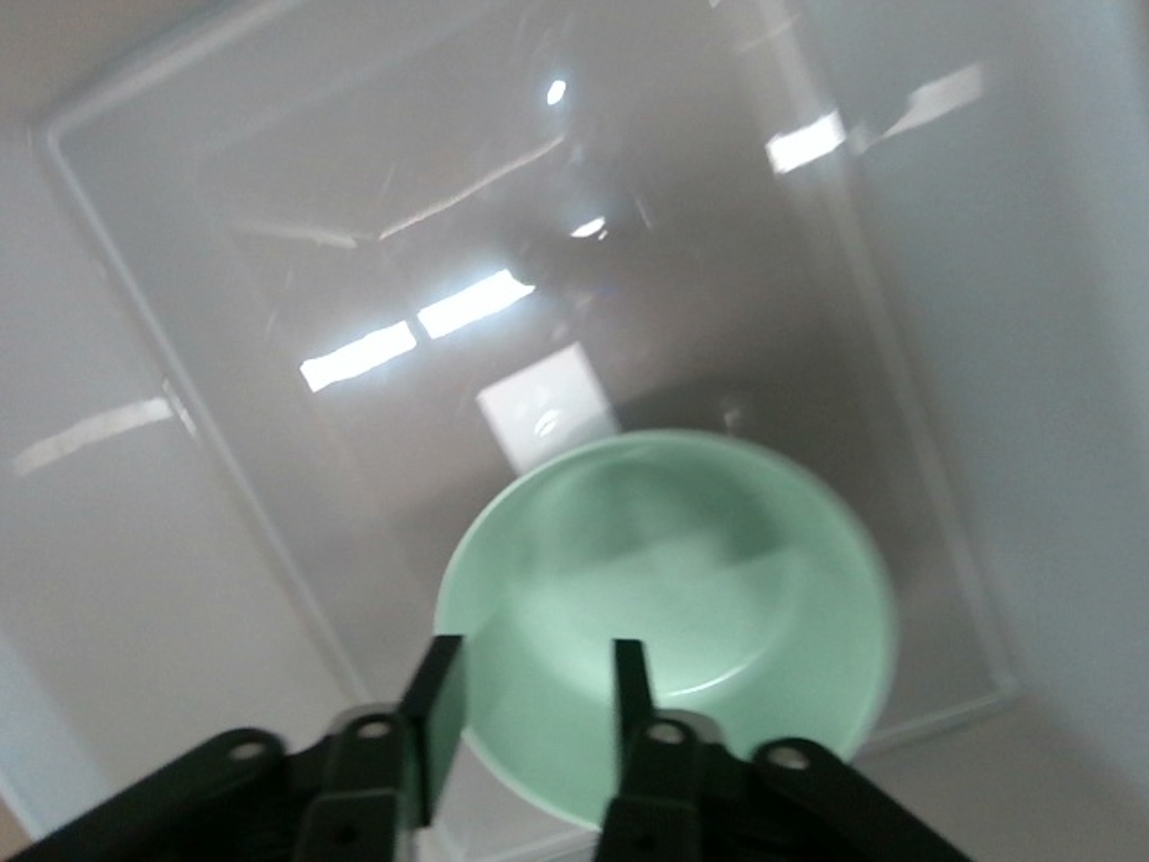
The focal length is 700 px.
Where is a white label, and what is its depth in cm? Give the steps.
Pixel: (546, 403)
Edge pixels: (496, 437), (600, 384)
Size in pixels = sqrt((600 - 496)^2 + (437 - 384)^2) = 117 px
Actual size ≈ 3.7 cm
Depth = focal length * actual size / size in pixels = 700 * 3.7 / 117 = 22.1 cm
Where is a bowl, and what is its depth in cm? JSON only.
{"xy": [720, 577], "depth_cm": 22.6}
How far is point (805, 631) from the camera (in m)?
0.213
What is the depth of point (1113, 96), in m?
0.189
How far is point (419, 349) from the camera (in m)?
0.218
